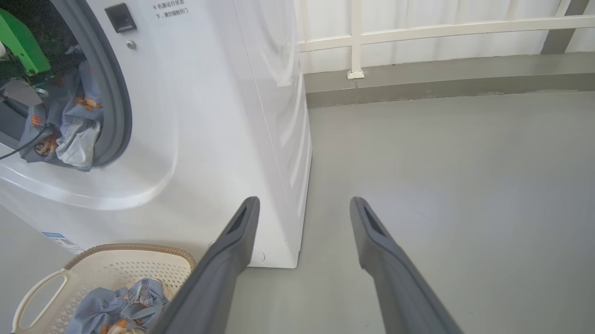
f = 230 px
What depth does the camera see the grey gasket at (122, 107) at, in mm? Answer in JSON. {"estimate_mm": 247}
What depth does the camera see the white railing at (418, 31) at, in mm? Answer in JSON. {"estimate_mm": 804}
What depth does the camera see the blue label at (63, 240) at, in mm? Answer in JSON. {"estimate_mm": 473}
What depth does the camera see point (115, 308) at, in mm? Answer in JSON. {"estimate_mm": 371}
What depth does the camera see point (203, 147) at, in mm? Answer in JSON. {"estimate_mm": 250}
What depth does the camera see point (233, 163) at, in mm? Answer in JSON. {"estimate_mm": 261}
